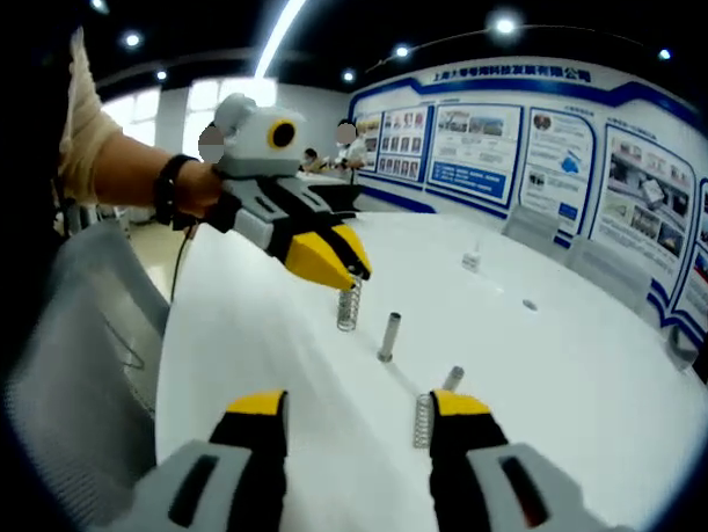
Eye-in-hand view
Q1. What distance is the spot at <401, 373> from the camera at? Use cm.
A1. It's about 23.3 centimeters away.

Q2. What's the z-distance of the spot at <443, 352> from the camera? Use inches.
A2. Somewhere near 10.5 inches.

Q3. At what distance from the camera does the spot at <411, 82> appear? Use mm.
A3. Its depth is about 2677 millimeters.

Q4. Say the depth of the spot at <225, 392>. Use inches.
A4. Roughly 7.1 inches.

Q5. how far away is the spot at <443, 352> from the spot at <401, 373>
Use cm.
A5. Somewhere around 6.7 centimeters.

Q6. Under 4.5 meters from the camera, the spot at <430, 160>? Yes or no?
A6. yes

